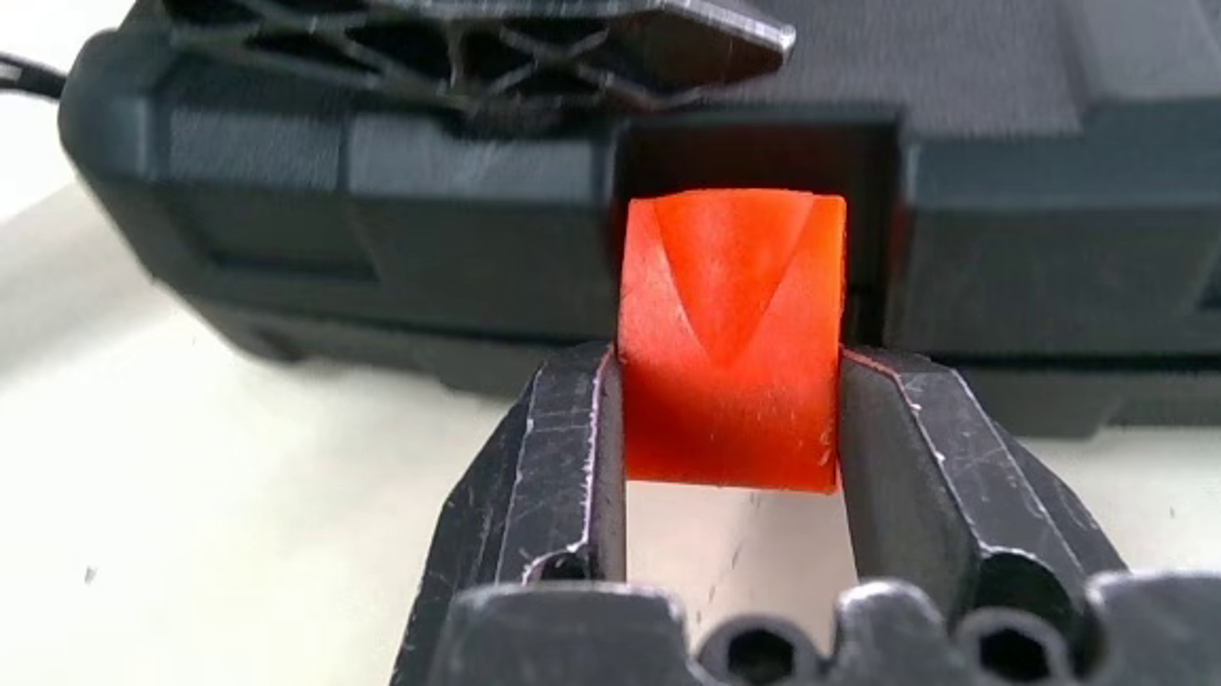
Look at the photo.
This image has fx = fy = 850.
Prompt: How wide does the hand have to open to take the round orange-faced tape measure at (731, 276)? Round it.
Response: About 1 inch.

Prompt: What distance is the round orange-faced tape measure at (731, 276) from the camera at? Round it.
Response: It's 4 inches away.

